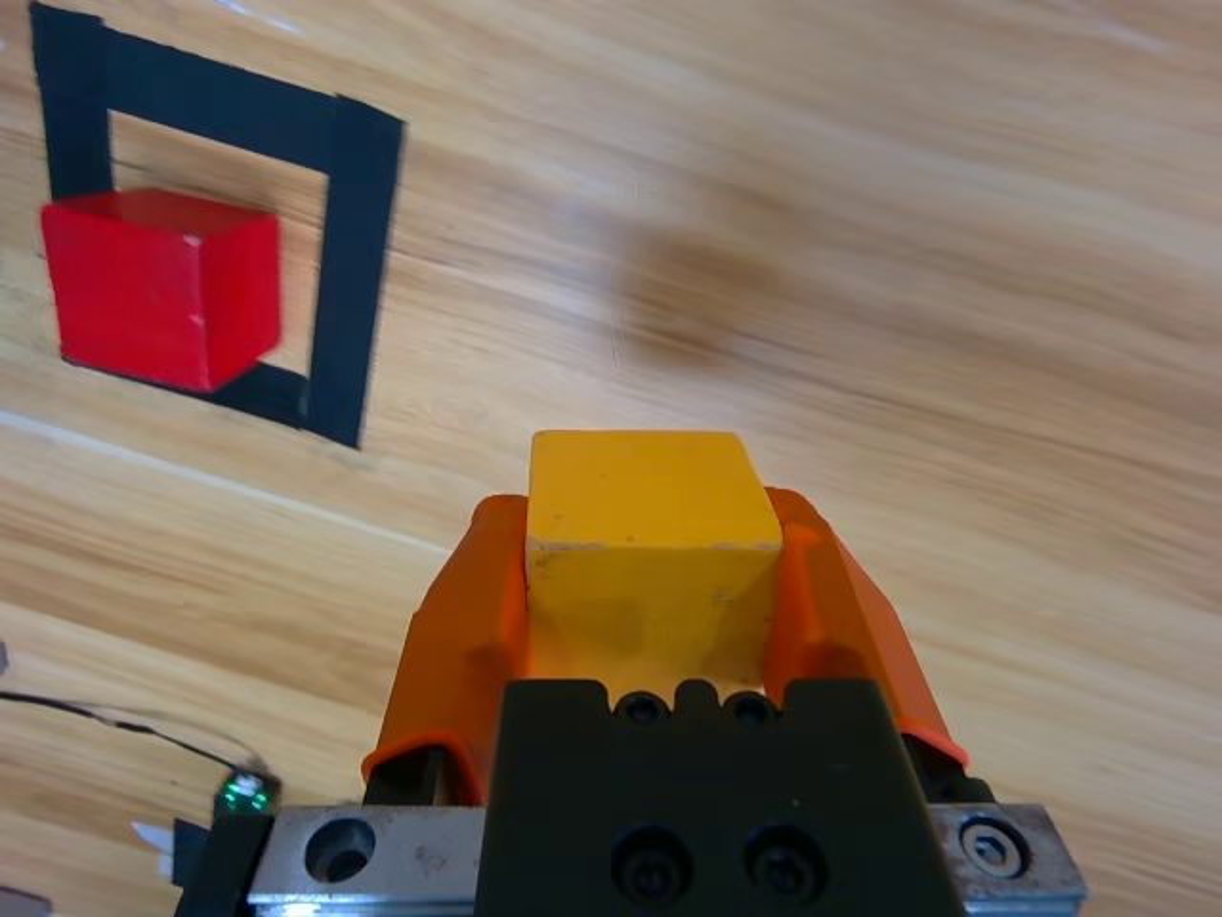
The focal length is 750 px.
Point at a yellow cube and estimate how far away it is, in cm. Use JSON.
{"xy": [652, 526], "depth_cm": 12.3}
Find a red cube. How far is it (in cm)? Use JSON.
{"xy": [163, 276], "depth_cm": 18.1}
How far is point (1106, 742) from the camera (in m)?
0.26
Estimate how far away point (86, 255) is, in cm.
18.1
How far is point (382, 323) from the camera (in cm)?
22.3
